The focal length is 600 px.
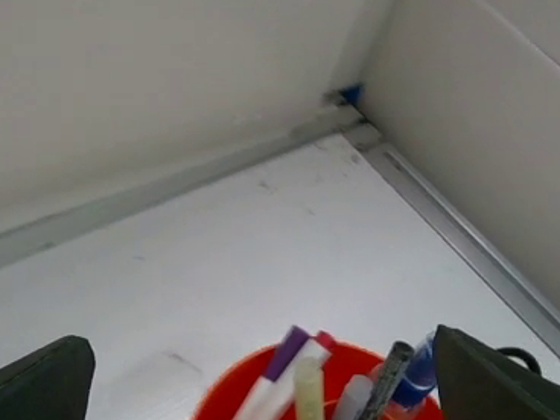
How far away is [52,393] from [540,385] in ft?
0.31

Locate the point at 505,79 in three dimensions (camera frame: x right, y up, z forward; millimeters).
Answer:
(193, 110, 523)

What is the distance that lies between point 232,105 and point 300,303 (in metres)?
0.17

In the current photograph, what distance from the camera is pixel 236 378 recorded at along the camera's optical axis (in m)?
0.29

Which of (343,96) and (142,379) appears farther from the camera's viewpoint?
(343,96)

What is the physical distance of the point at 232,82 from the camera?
18.78 inches

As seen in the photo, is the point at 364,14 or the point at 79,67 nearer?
the point at 79,67

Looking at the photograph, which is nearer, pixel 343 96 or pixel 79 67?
pixel 79 67

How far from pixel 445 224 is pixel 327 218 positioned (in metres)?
0.13

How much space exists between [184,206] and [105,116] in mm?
97

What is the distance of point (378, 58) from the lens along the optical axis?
2.035ft

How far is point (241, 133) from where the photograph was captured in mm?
535

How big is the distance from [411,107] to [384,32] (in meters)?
0.08

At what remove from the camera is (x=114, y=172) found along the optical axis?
0.46 m

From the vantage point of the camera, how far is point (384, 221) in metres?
0.53

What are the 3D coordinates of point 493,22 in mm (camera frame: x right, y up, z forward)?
(178, 156, 515)

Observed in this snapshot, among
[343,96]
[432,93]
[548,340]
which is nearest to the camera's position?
[548,340]

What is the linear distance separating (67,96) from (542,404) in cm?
34.6

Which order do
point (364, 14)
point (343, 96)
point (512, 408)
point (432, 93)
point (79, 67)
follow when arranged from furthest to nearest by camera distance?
point (343, 96), point (432, 93), point (364, 14), point (79, 67), point (512, 408)

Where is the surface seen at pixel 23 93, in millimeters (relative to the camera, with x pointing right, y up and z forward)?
(-147, 66, 353)

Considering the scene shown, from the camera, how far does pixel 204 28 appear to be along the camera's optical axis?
414 mm

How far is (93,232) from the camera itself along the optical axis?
0.44 meters

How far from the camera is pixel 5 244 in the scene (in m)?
0.41
